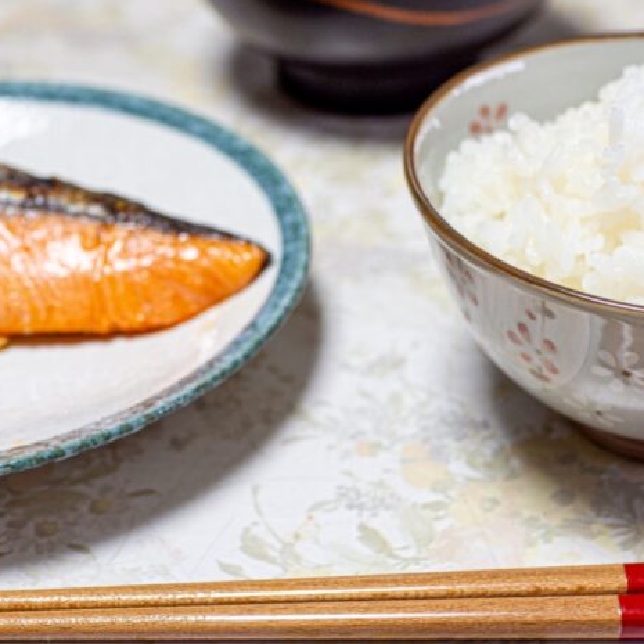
(1) Determine the length of the bowl foot @ (x=366, y=85). Measure in meters.
Solution: 0.06
(2) What depth does the camera see the bowl foot @ (x=366, y=85) at? Measure in meters.
Solution: 0.50
